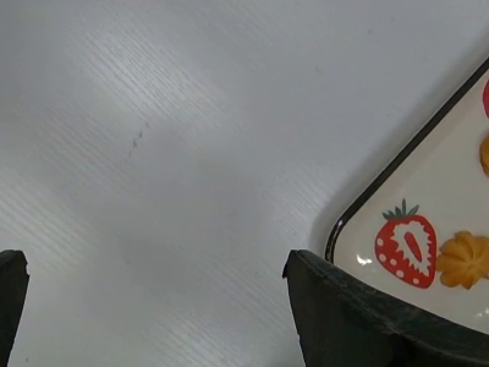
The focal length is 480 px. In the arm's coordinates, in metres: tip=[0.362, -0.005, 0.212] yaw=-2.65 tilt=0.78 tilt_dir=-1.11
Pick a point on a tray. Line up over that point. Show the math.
Tray: at (455, 231)
Spot straight below the gripper: (157, 199)
Gap right in the image ≈ 0.220 m
Gap up in the image ≈ -0.025 m
Image right, in the arm's axes = (cos(yaw), sin(yaw)) = (cos(-2.65), sin(-2.65)) = (-0.882, -0.472)
Image up, in the arm's axes = (-sin(yaw), cos(yaw)) = (0.472, -0.882)
Move = gap right · image right + gap up · image up = 0.220 · (-0.882, -0.472) + (-0.025) · (0.472, -0.882) = (-0.206, -0.082) m
Target = tip + move = (0.362, -0.005) + (-0.206, -0.082) = (0.156, -0.087) m
Distance to move = √((-0.206)² + (-0.082)²) = 0.222 m
Lined up already (within 0.02 m)? 0.222 ≥ 0.02, so no
